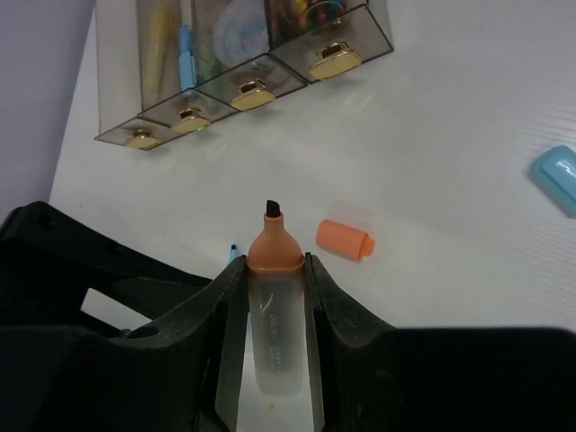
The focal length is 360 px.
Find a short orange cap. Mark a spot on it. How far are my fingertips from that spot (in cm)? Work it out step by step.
Where the fingertips would meet: pixel (277, 264), depth ~ 14.9 cm
Short orange cap: pixel (348, 242), depth ~ 27.3 cm
Forward = object depth - fingertip depth = 27.3 - 14.9 = 12.4 cm
Right of the fingertips ~ 5.0 cm
Down from the fingertips ~ -0.1 cm
Distance = sqrt(forward**2 + right**2 + down**2) = sqrt(12.4**2 + 5.0**2 + (-0.1)**2) = 13.4 cm
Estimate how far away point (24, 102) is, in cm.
52.9
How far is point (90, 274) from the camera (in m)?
0.173
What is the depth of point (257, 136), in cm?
34.9
